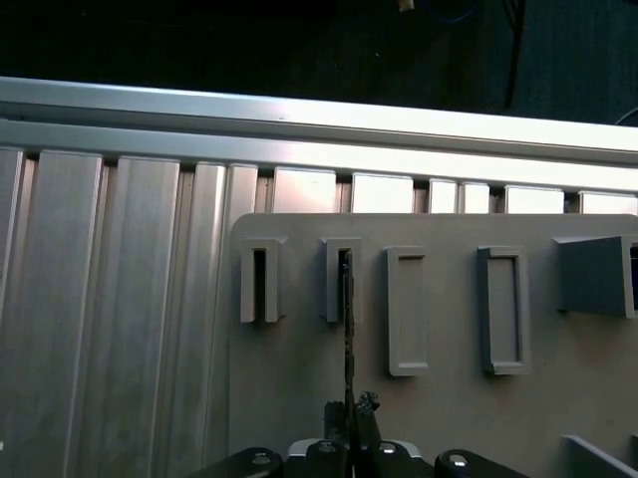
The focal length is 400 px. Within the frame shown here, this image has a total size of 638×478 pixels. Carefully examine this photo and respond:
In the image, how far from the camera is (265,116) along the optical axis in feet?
0.648

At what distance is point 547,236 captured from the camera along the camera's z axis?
19.6 centimetres

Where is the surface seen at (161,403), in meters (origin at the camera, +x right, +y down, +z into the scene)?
(-0.075, 0.077, 0.188)

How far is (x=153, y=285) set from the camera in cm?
19.1

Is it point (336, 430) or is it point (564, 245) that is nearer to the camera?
point (336, 430)

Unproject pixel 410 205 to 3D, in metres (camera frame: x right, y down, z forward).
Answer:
(0.047, -0.020, 0.199)

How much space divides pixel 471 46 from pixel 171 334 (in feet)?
3.584

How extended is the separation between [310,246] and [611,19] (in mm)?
1320

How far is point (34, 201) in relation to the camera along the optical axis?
19.2 centimetres

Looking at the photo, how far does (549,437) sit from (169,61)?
42.13 inches

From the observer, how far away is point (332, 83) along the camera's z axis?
0.980 meters

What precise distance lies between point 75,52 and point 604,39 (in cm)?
137.0

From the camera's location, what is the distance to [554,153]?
204 mm

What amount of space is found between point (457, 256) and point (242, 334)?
4.32 inches

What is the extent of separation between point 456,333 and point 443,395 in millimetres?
31

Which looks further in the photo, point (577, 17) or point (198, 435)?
point (577, 17)

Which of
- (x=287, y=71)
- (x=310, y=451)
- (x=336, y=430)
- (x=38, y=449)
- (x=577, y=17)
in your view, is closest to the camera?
(x=310, y=451)

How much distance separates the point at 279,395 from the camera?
0.611ft

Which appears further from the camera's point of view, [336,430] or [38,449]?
[38,449]

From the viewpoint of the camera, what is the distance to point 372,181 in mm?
199

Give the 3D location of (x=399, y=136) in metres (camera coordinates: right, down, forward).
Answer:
(0.041, -0.055, 0.200)

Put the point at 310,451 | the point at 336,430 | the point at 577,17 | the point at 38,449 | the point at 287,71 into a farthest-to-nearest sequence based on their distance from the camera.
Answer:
the point at 577,17 > the point at 287,71 > the point at 38,449 > the point at 336,430 > the point at 310,451

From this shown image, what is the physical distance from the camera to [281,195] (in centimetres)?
19.6
